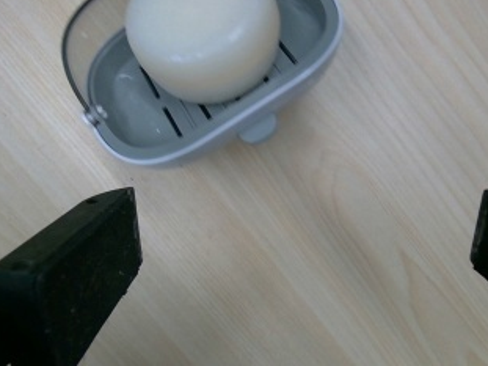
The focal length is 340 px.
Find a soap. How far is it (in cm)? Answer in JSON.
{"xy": [201, 32], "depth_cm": 13.8}
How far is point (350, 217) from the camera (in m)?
0.218
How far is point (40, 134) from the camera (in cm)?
20.1
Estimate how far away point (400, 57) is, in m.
0.215
